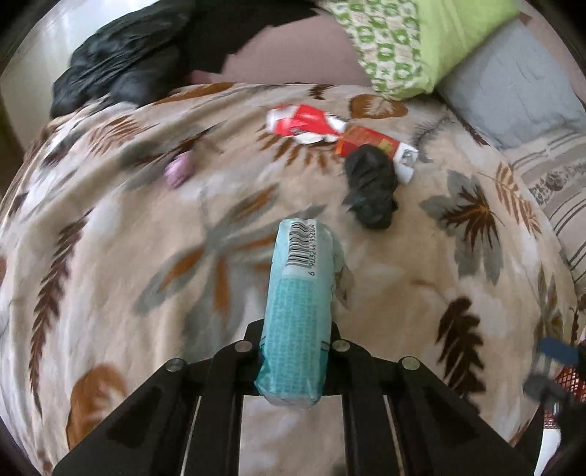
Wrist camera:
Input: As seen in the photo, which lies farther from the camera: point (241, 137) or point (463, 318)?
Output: point (241, 137)
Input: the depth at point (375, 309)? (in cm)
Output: 13.9 cm
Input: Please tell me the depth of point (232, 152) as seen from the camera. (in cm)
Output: 22.4 cm
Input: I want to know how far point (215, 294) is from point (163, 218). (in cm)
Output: 8.7 cm
